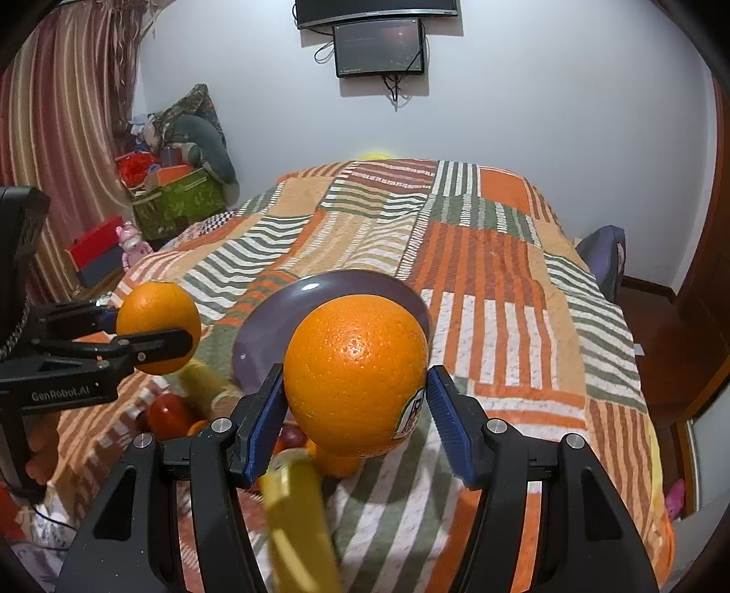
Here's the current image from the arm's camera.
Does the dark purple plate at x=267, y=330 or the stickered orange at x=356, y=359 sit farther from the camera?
dark purple plate
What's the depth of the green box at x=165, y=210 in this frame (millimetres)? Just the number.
1203
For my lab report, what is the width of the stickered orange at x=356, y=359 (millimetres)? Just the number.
53
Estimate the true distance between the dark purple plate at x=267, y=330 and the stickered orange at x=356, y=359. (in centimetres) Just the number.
21.7
